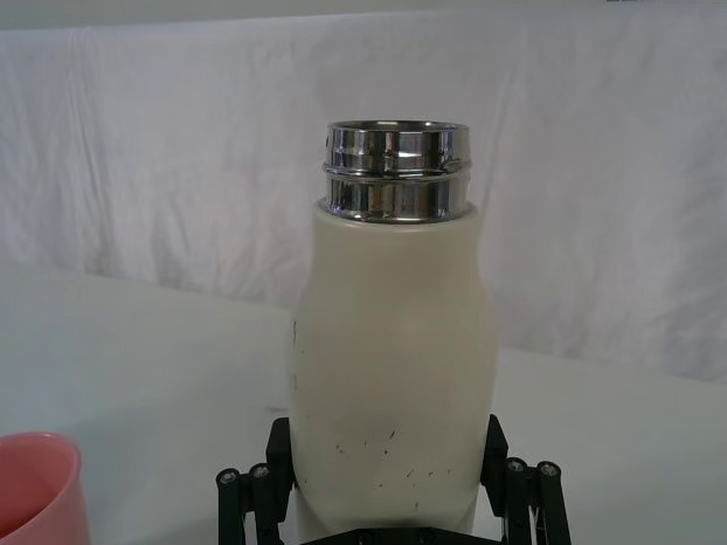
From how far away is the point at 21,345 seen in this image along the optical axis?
46.1 cm

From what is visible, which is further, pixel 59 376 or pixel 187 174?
pixel 187 174

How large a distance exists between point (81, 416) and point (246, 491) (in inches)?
11.26

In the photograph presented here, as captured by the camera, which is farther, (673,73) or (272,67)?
(272,67)

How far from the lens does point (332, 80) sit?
19.20 inches

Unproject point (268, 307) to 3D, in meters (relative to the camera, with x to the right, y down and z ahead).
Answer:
(-0.113, 0.041, 0.546)

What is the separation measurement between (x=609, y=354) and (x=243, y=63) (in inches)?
20.06

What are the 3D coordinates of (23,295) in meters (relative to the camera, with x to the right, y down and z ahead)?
(-0.427, 0.029, 0.576)

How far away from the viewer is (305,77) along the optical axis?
19.62 inches

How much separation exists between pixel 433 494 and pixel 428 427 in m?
0.026

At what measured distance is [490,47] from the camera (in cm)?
42.4

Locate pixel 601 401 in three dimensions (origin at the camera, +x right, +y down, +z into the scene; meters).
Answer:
(0.196, 0.107, 0.374)

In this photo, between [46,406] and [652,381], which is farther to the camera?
[652,381]

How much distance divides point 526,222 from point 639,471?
0.244m

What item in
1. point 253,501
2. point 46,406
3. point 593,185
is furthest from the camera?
point 593,185

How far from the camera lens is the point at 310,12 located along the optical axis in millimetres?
678

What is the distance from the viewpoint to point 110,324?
1.649ft

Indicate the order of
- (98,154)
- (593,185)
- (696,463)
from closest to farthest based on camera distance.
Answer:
(696,463) → (593,185) → (98,154)

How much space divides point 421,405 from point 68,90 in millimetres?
701

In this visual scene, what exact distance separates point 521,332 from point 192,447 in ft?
1.143

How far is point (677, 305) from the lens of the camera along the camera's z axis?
0.441m

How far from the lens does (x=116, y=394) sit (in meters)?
0.384

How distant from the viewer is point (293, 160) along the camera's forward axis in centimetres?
53.4
